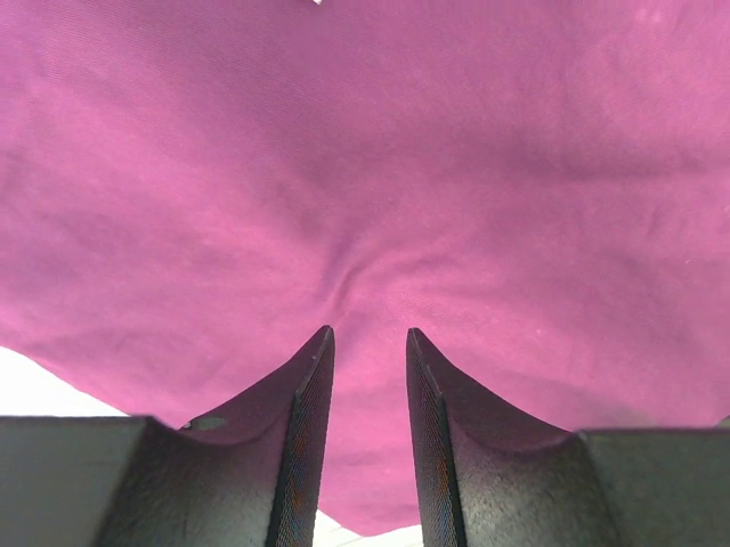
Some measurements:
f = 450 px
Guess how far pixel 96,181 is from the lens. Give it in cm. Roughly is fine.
17
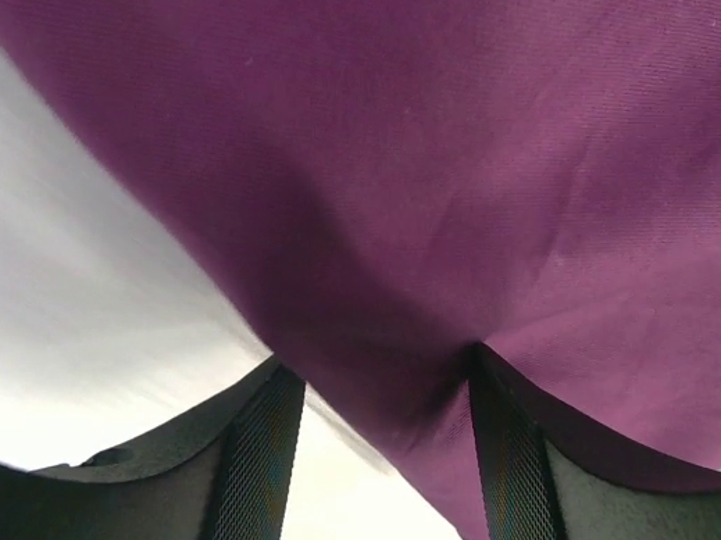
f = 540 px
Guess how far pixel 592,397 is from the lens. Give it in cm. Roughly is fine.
17
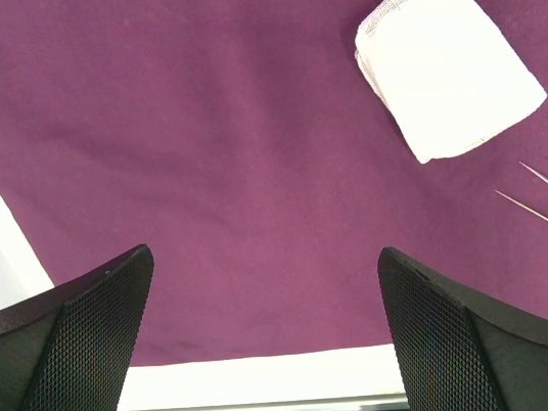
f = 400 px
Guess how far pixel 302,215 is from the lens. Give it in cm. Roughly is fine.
21
